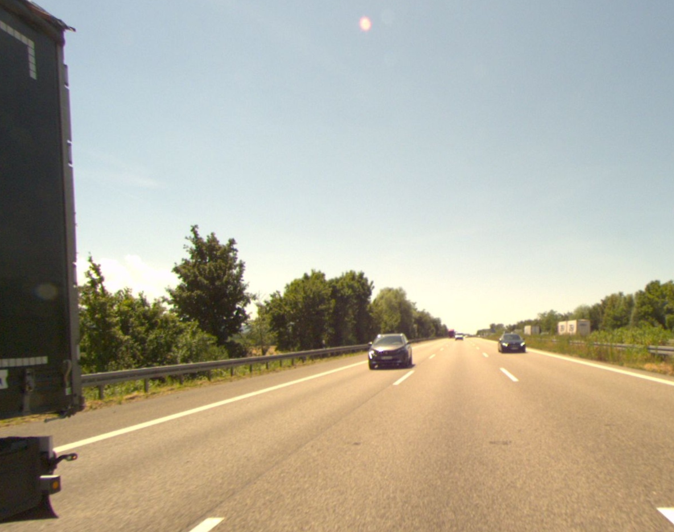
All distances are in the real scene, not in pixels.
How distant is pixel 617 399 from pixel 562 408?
1865 mm

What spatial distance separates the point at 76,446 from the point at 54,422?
5990 millimetres

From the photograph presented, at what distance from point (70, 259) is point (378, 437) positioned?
17.0 ft

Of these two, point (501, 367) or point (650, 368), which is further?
point (501, 367)

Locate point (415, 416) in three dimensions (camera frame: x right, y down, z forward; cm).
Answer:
(157, 300, 1004)

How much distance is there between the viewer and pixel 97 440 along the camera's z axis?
32.4 ft

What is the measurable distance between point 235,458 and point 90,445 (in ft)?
11.0

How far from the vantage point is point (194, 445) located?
8783 mm

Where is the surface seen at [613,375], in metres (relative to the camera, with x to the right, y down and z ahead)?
(9.40, 3.64, 15.87)

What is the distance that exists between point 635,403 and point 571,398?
64.6 inches

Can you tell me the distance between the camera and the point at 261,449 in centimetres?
796

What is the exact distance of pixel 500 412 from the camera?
9.80 m

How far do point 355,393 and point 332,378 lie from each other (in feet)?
18.7

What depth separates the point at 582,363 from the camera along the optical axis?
856 inches

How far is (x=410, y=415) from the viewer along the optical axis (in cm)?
1008

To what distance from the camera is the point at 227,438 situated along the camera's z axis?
905cm

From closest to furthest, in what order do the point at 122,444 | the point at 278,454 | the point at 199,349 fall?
the point at 278,454 < the point at 122,444 < the point at 199,349

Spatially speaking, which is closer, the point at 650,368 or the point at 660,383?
the point at 660,383

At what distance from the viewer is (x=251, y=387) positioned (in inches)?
735

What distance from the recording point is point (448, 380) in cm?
1711

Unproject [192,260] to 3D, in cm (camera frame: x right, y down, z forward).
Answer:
(-874, -8, 3678)

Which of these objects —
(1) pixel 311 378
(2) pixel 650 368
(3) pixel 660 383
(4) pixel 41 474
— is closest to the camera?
(4) pixel 41 474

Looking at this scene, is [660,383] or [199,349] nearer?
[660,383]
